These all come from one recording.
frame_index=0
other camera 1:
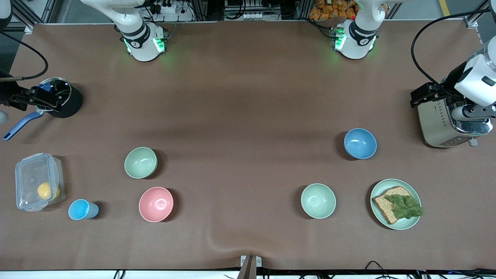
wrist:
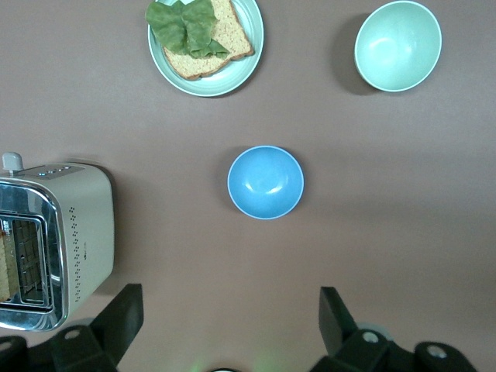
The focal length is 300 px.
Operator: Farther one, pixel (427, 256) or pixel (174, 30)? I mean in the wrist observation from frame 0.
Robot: Pixel (427, 256)
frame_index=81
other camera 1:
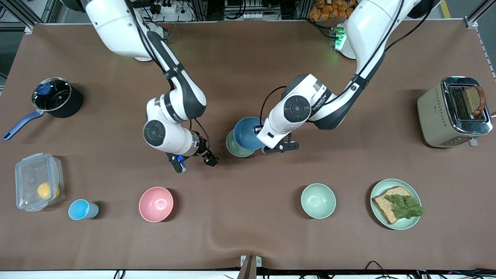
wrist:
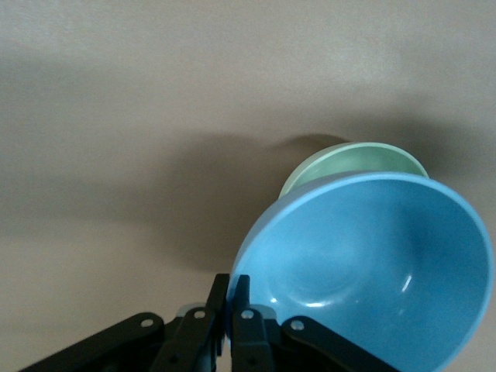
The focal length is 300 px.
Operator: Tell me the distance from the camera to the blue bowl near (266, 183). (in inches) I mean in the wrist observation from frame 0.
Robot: 23.0 inches
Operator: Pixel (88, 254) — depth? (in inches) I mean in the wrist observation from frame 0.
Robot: 20.6 inches
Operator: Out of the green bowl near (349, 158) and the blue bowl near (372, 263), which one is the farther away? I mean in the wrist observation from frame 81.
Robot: The green bowl
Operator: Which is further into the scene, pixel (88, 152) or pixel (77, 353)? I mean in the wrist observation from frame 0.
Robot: Pixel (88, 152)
